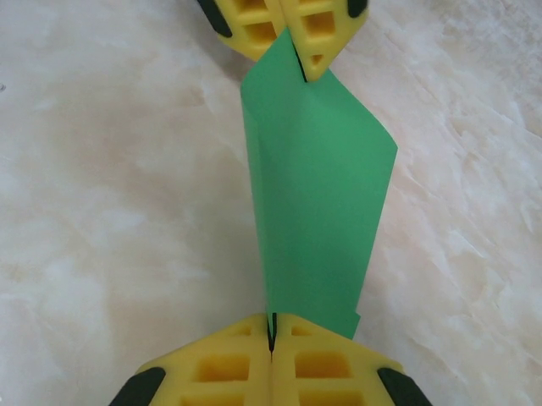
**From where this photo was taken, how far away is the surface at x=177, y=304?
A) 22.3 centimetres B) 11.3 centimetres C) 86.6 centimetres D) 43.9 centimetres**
B)

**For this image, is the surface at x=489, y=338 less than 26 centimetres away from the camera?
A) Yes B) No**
A)

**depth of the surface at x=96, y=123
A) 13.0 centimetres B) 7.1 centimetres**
A)

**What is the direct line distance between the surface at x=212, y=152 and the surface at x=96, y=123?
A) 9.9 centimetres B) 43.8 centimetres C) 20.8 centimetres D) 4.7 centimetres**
D)

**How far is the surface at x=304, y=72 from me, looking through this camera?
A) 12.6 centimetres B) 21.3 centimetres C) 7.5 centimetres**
A)

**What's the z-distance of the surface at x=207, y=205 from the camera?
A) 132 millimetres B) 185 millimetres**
A)

